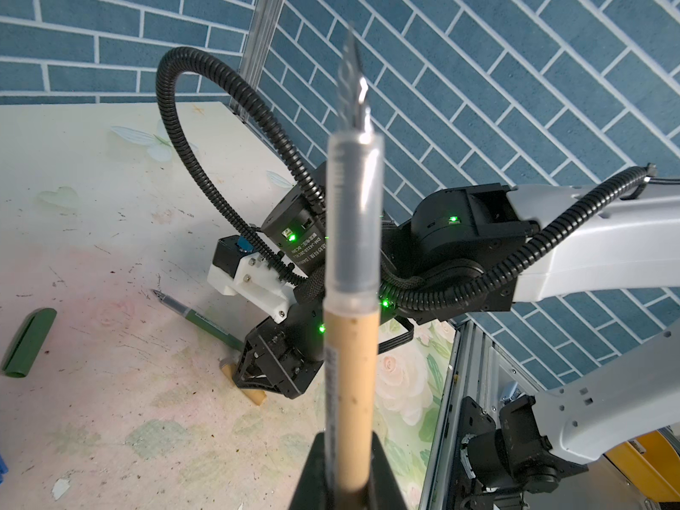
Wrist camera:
1. Tell me the distance from the viewpoint to the point at 81,63.
A. 0.228 m B. 0.803 m C. 0.428 m
C
2. Camera distance of the point at 627,434?
A. 0.255 m B. 0.051 m C. 0.150 m D. 0.088 m
A
3. What distance is the point at 627,403 from the camera at?
A. 0.116 m B. 0.248 m
B
4. depth from camera for the point at 74,426
A. 0.230 m B. 0.483 m
A
5. The point at 448,39: less than 0.2 m from camera?
A. No B. Yes
A
6. Depth-wise, which is further back, the point at 638,50 or the point at 494,419?
A. the point at 638,50 B. the point at 494,419
B
7. Measure the point at 81,63 to the point at 627,434, straight line.
A. 0.774 m B. 2.265 m C. 1.324 m
A
8. how far is the point at 627,403 from the point at 448,39 in real life
A. 1.134 m B. 2.450 m C. 0.243 m D. 0.525 m
D
